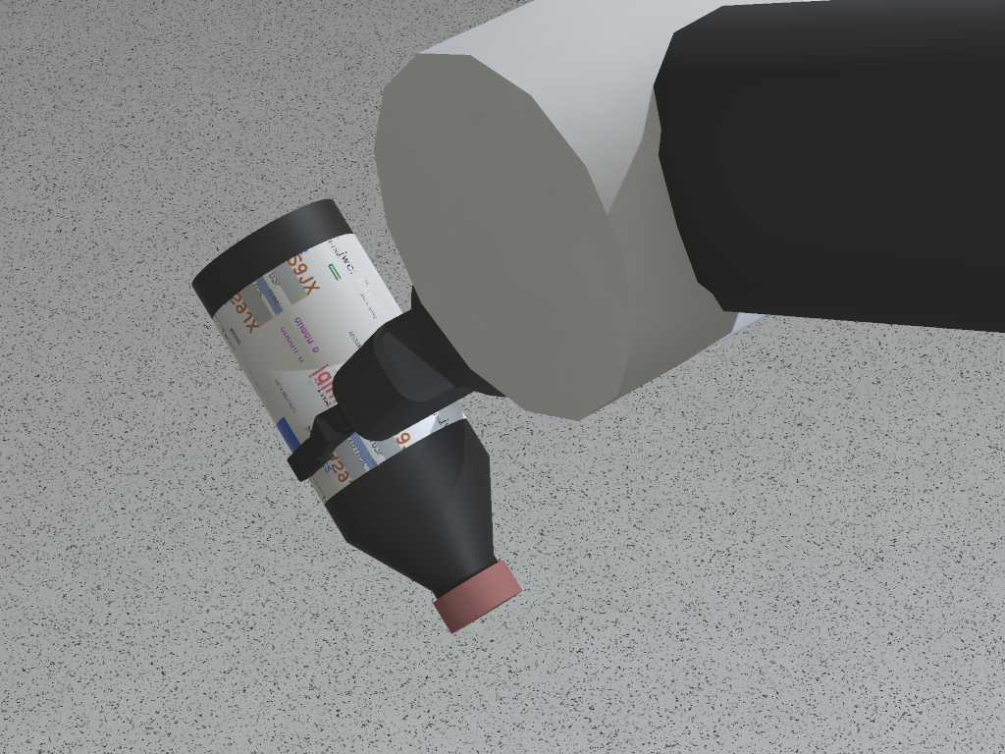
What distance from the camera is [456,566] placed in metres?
1.01

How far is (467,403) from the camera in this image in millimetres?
2402

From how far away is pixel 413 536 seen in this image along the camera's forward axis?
1.01 metres

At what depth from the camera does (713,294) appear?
755 mm

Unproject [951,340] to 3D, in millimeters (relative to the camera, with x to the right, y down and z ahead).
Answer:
(390, -32, 2470)

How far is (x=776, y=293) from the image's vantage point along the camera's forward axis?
0.73 metres

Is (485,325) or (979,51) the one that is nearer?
(979,51)

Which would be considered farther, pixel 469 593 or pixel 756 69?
pixel 469 593

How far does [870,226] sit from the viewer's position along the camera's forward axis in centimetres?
68.1

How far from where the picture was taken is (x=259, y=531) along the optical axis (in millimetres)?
2279

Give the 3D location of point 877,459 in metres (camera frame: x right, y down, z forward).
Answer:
(0.310, 0.068, 2.347)

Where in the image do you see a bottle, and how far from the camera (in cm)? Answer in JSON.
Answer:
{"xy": [291, 357], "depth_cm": 100.7}

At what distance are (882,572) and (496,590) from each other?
126.9cm

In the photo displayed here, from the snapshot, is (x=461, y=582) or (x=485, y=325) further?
(x=461, y=582)

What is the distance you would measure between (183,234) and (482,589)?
1615 millimetres

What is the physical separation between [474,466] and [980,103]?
0.39 meters

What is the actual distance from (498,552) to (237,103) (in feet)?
2.25

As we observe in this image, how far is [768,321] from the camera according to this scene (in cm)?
249.0
